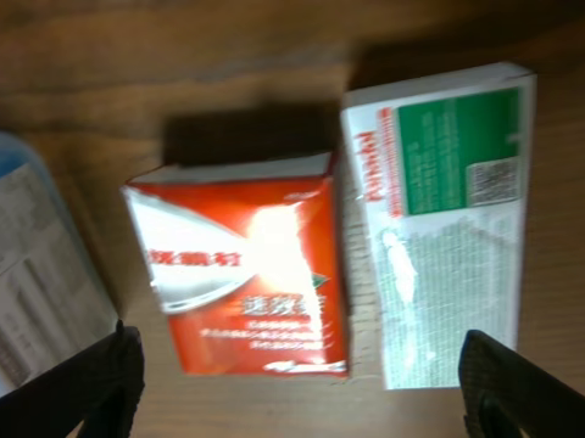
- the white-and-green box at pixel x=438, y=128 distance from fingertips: 0.074 metres
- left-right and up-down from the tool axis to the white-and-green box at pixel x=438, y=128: 0.039 metres right and 0.048 metres up
